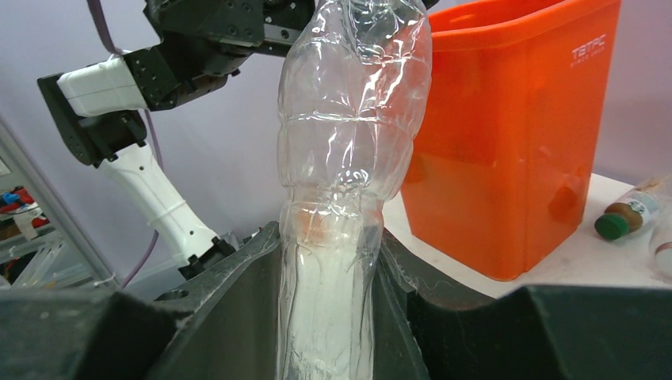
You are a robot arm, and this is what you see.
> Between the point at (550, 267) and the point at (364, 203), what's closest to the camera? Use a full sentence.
Of the point at (550, 267) and the point at (364, 203), the lower depth value goes to the point at (364, 203).
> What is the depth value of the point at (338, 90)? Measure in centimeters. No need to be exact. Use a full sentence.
From the viewpoint of this photo, the point at (338, 90) is 11 centimetres away.
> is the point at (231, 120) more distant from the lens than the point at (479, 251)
yes
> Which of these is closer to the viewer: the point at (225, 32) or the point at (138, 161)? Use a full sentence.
Of the point at (225, 32) and the point at (138, 161), the shallower in depth is the point at (225, 32).
